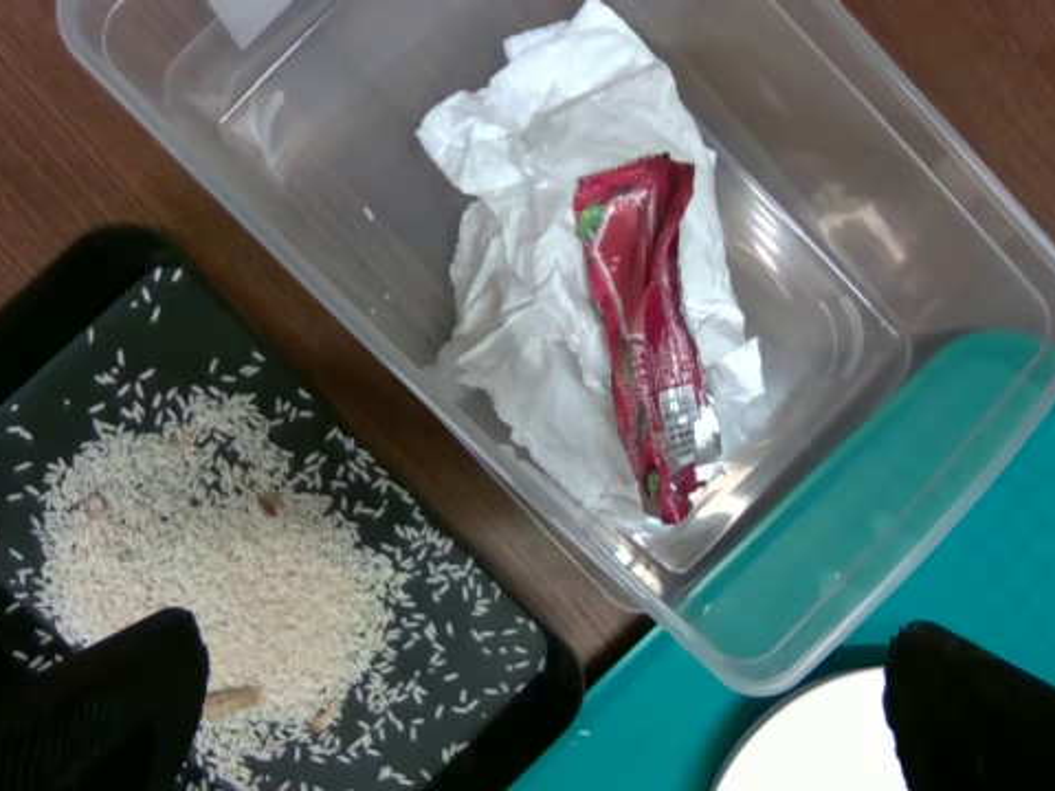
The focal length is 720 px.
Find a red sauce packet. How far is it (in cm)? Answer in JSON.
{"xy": [631, 198], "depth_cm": 27.3}
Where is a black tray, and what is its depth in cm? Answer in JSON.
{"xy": [12, 392], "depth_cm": 29.8}
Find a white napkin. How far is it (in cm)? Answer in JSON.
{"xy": [579, 110], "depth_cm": 28.9}
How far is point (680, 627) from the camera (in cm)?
24.1
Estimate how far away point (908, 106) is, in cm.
23.8
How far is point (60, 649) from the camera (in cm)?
30.1
